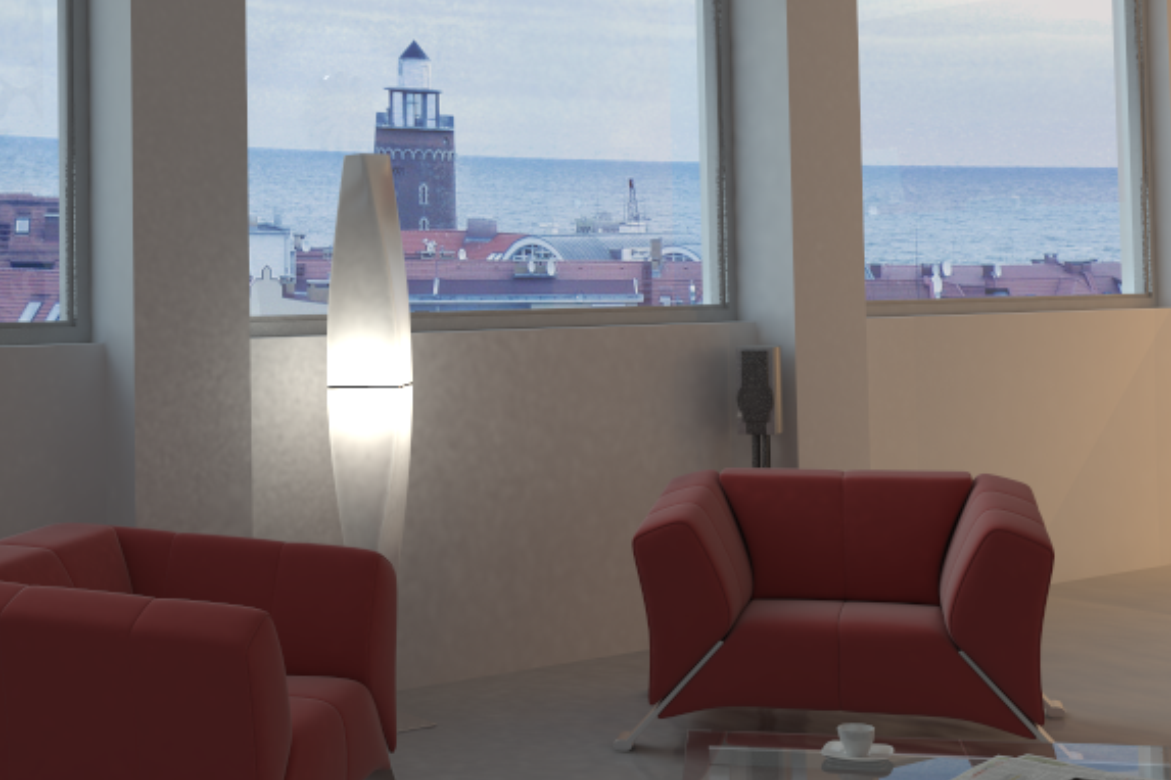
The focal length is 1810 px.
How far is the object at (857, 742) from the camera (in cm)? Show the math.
Endpoints: (820, 749), (894, 749)
True size ≈ 16.4 cm
Size in the image = 894 - 820 = 74 px
Depth = focal length * true size / size in the image = 1810 * 16.4 / 74 = 401.1 cm
